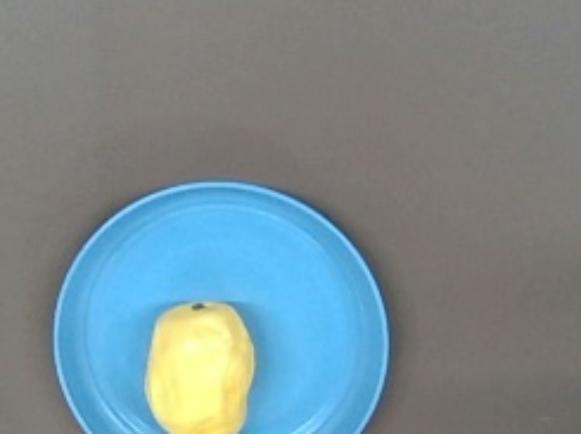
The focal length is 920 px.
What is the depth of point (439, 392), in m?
0.568
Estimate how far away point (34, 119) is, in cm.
53.9
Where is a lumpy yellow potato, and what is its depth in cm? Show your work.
Pixel: (202, 364)
Endpoints: (147, 364), (250, 382)
Size in pixels = √((250 - 147)² + (382 - 364)²) = 105 px
Real size ≈ 5.9 cm
Distance from the camera = focal length × real size / size in pixels = 920 × 5.9 / 105 = 51.7 cm
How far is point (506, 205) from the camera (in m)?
0.538
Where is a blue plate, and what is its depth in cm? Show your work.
Pixel: (233, 243)
Endpoints: (55, 341), (387, 341)
Size in pixels = 387 - 55 = 332 px
Real size ≈ 19.9 cm
Distance from the camera = focal length × real size / size in pixels = 920 × 19.9 / 332 = 55.1 cm
